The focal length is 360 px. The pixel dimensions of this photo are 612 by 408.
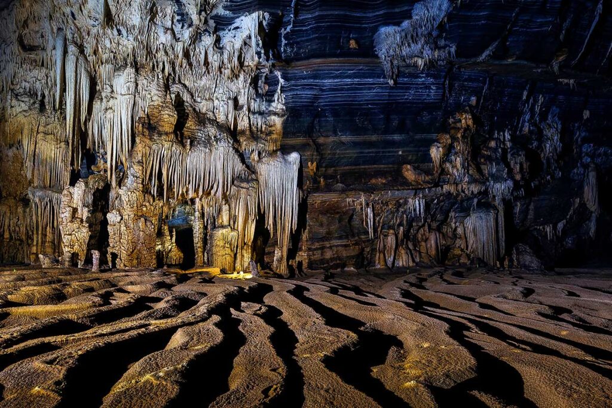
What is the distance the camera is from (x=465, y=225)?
1170cm

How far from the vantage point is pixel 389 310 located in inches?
158

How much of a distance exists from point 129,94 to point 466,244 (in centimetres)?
1081

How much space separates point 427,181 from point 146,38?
8675mm

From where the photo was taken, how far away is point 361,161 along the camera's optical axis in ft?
36.1

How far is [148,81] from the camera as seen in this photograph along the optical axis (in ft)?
30.1

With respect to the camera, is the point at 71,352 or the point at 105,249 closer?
the point at 71,352

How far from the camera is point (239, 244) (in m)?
10.1

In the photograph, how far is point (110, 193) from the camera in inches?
382

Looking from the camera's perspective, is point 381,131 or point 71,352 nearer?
point 71,352

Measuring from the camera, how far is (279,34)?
8570mm

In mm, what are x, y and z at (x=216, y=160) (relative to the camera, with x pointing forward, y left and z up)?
(9789, 2455, 1199)

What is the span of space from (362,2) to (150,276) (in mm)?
7125

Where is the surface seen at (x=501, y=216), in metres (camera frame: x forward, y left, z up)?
(11.28, -6.16, -0.39)

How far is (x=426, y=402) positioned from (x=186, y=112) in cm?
961

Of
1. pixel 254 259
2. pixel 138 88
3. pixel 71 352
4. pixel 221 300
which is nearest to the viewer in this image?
pixel 71 352

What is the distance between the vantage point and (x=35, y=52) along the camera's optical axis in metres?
8.85

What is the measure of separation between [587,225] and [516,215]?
3.55 meters

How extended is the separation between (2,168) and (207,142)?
6142mm

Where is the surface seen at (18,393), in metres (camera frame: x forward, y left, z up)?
(1.74, 1.40, -0.92)

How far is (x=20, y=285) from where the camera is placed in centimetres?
476

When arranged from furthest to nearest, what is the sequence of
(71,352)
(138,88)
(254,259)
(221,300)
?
1. (254,259)
2. (138,88)
3. (221,300)
4. (71,352)
